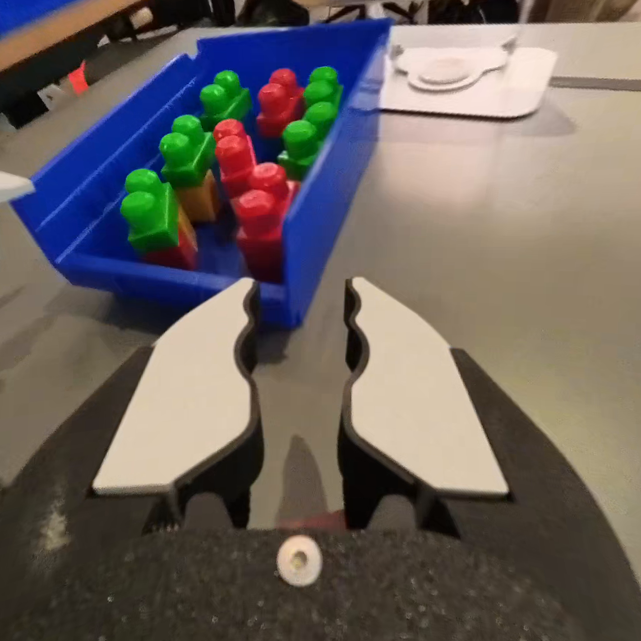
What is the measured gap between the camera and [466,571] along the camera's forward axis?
50 mm

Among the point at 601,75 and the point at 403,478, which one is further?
the point at 601,75

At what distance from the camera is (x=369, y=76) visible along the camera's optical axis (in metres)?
0.285

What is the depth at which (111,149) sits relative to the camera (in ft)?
0.998

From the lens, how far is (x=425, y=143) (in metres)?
0.381

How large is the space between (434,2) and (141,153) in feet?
6.784

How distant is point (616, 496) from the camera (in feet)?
0.606

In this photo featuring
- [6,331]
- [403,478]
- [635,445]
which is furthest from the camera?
[6,331]

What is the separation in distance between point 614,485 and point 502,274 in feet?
0.463

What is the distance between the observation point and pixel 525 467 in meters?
0.068

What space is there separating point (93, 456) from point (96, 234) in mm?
290

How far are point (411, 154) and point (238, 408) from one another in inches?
14.48

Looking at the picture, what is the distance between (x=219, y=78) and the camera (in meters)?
0.364

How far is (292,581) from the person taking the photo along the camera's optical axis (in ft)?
0.166

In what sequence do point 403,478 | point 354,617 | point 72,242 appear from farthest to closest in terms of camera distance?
1. point 72,242
2. point 403,478
3. point 354,617

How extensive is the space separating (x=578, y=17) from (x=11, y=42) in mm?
1508

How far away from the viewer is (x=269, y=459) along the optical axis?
216 millimetres

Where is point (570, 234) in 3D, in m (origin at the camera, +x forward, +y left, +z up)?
(0.282, -0.188, 0.066)

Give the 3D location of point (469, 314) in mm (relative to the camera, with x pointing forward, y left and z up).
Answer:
(254, -101, 5)

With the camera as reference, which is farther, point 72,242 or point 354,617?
point 72,242

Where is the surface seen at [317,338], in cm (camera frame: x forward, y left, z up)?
(26.0, 0.3, -1.3)

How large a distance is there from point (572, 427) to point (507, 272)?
0.114 m

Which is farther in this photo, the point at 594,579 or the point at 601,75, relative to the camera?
the point at 601,75
